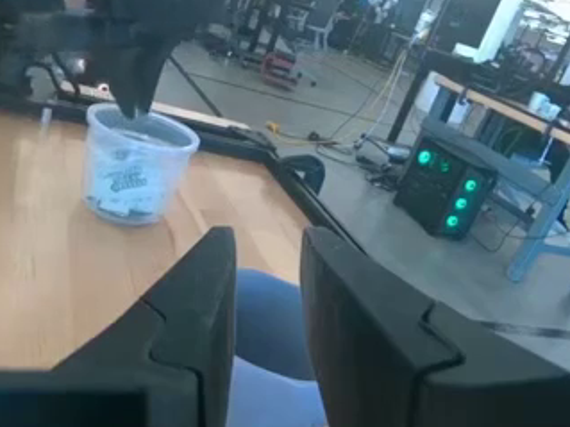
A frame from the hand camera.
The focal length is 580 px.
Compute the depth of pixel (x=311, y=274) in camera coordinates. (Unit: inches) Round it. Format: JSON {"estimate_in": 4}
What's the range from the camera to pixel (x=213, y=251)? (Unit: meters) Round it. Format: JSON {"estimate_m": 0.09}
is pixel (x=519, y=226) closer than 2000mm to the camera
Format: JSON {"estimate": false}
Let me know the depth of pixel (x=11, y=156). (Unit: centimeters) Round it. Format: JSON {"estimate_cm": 54}
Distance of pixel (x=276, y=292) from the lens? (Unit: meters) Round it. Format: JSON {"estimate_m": 0.31}
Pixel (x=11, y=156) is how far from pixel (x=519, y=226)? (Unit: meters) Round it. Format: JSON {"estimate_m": 3.62}
